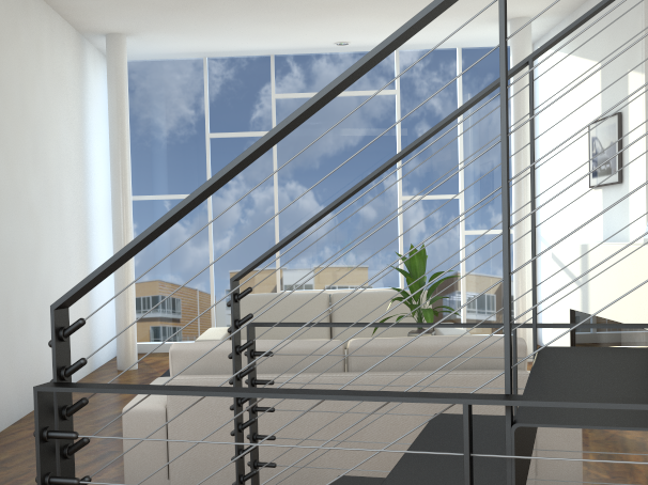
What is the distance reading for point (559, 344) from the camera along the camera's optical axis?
5984 millimetres

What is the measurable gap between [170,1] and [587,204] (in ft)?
9.87

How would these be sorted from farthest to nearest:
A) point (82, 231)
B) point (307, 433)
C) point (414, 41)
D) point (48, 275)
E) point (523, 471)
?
1. point (414, 41)
2. point (82, 231)
3. point (48, 275)
4. point (307, 433)
5. point (523, 471)

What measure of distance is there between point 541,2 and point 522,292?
1.96m

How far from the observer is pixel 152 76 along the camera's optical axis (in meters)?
7.75

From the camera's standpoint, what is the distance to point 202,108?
7762 mm

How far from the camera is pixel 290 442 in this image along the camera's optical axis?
330 centimetres

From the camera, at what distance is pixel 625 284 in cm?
480

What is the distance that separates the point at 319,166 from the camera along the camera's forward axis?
25.6ft

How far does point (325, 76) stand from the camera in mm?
7786

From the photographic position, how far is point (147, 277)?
7.76 m

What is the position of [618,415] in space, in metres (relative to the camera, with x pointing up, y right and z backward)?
(-0.25, 0.43, -1.42)

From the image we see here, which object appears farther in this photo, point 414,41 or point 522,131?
point 414,41

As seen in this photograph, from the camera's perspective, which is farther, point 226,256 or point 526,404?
point 226,256

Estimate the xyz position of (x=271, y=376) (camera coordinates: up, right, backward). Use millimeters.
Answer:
(-470, -186, -3302)

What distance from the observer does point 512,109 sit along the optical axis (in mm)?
6816

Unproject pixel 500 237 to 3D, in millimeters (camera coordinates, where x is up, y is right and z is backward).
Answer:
(36, 1430, -7840)

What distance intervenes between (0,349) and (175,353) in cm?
169

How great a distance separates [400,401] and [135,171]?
6668 millimetres

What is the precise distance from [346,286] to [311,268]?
12.8 inches

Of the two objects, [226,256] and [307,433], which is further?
[226,256]

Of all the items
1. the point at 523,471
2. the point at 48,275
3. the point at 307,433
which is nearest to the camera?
the point at 523,471

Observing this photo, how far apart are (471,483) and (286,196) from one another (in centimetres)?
651
